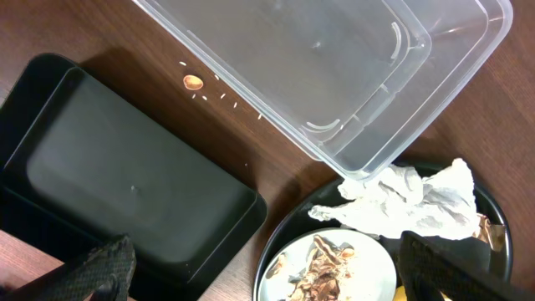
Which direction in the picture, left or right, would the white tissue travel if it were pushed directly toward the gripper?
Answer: Left.
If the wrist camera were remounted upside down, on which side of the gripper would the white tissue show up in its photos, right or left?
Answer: Left.
